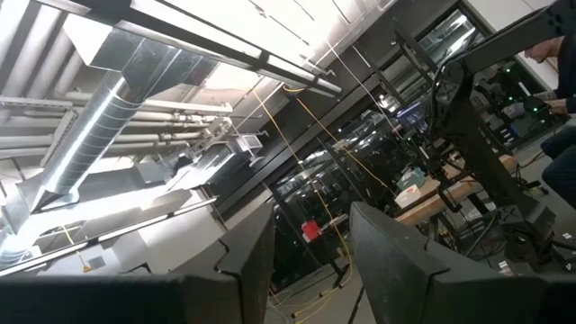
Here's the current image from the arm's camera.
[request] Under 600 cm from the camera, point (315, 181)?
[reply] Yes
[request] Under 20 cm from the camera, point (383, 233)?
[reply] Yes
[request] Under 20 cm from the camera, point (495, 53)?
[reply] No
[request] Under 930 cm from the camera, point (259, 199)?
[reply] Yes
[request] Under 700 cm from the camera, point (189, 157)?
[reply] Yes
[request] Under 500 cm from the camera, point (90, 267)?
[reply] Yes
